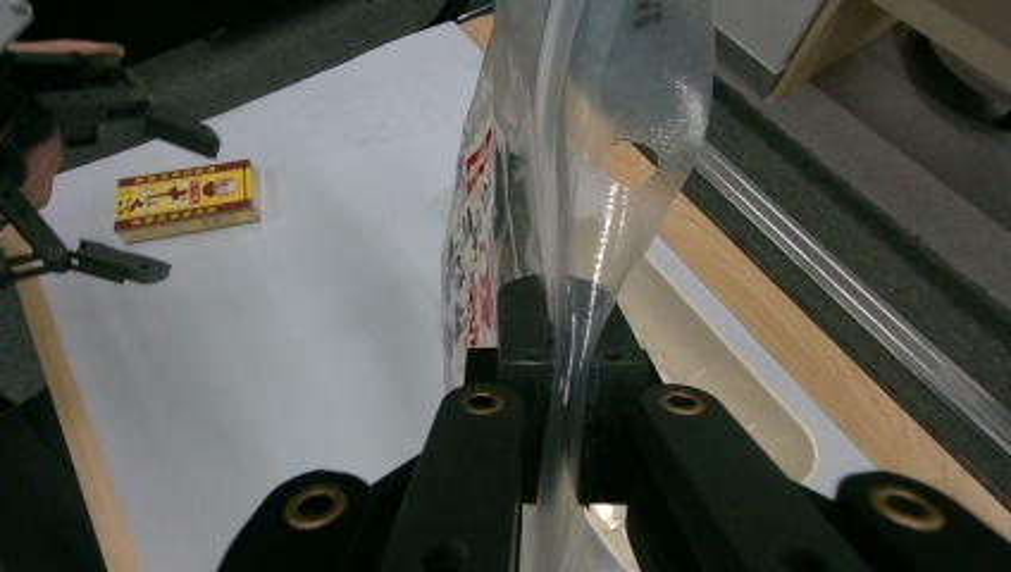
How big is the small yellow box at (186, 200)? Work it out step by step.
Actual size ≈ 12.4 cm
Edges: (117, 212), (256, 189)
Size in pixels = sqrt((256 - 117)^2 + (212 - 189)^2) = 141 px
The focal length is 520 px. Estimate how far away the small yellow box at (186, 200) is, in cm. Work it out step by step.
Distance = focal length * actual size / size in pixels = 520 * 12.4 / 141 = 45.7 cm
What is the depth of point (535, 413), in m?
0.081
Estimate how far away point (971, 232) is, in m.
1.228
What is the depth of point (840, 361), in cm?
46.4
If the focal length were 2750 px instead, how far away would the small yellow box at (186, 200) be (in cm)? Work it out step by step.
Distance = focal length * actual size / size in pixels = 2750 * 12.4 / 141 = 241.8 cm
